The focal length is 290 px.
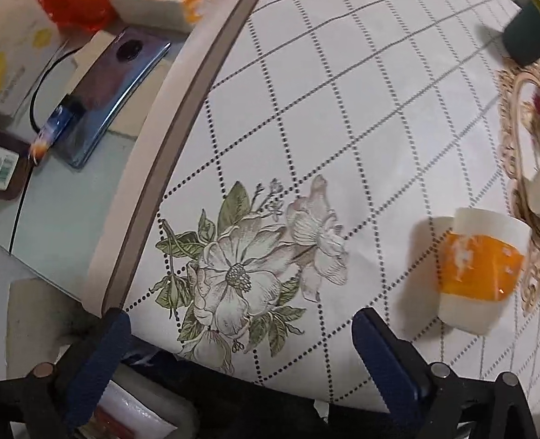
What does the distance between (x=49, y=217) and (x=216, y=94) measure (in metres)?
0.204

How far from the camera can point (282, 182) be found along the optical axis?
0.224 meters

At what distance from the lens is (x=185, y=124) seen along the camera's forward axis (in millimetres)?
228

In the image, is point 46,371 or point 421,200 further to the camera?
point 421,200

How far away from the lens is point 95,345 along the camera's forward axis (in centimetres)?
7.4

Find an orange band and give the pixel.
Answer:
(476, 270)

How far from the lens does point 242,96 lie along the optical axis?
23.0cm

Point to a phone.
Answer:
(116, 83)

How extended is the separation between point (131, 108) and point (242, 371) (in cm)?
25.3

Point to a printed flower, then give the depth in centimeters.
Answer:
[247,265], 21.8 centimeters

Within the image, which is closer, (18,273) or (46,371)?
(46,371)

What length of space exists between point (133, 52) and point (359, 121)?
0.225 metres

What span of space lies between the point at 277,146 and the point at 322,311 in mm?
136

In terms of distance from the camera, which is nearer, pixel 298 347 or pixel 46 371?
pixel 46 371

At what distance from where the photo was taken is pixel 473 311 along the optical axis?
15.7 cm

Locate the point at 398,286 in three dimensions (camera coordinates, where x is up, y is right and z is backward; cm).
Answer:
(-5.4, 10.8, -21.7)

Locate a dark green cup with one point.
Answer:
[530,35]

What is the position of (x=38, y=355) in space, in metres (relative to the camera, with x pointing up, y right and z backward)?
(-0.304, -0.506, -0.423)

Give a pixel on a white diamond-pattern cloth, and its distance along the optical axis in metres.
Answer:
(354, 107), 0.230 metres

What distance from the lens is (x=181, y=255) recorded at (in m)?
0.218

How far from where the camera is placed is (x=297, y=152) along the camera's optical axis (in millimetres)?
226

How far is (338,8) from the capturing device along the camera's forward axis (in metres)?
0.241
